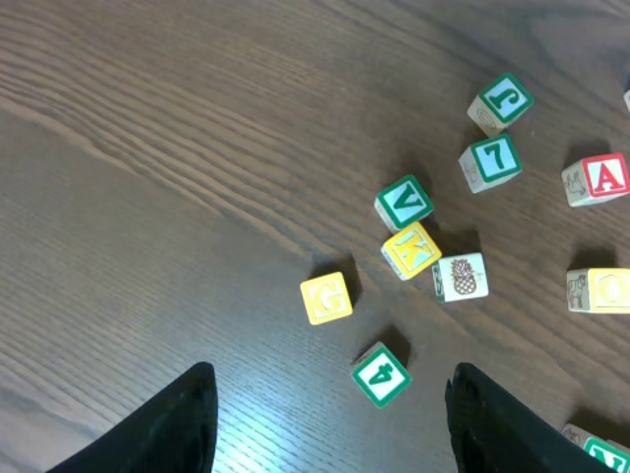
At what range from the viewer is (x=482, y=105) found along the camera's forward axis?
308 mm

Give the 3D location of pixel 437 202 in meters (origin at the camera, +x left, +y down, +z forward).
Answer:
(-0.095, -0.026, 0.326)

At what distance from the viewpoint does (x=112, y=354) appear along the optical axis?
328mm

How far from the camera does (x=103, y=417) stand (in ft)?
1.057

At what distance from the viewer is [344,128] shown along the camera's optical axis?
339mm

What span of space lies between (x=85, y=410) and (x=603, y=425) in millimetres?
380

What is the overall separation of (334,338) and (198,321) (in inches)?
4.07

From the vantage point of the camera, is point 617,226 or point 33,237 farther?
point 33,237

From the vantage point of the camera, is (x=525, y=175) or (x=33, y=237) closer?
(x=525, y=175)

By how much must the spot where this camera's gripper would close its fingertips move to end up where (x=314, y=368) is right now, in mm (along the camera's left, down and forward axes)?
(2, 64, 220)

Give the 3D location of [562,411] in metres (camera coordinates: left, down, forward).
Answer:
(-0.178, 0.126, 0.299)

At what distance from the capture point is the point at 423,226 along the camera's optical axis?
324mm

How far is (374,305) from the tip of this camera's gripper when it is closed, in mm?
228

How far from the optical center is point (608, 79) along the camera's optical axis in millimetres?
329

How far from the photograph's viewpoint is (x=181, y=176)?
343 mm

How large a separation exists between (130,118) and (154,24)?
0.281 feet

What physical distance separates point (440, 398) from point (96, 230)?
294 millimetres

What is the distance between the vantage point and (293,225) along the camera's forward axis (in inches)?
13.05

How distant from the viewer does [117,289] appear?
0.335 metres

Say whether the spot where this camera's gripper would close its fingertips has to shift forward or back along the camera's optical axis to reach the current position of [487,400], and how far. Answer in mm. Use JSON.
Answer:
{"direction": "back", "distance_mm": 20}

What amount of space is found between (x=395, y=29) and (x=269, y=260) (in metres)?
0.215

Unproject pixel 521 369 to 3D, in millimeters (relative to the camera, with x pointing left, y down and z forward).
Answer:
(-151, 97, 305)

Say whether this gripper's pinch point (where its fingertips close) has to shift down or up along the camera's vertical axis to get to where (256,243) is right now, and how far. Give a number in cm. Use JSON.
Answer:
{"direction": "up", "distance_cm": 2.8}

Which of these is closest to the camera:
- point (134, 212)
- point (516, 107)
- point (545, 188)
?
point (516, 107)

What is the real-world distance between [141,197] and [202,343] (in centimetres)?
12.5

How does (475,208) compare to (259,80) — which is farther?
(259,80)

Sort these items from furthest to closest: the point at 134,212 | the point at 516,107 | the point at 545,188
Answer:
the point at 134,212 > the point at 545,188 > the point at 516,107
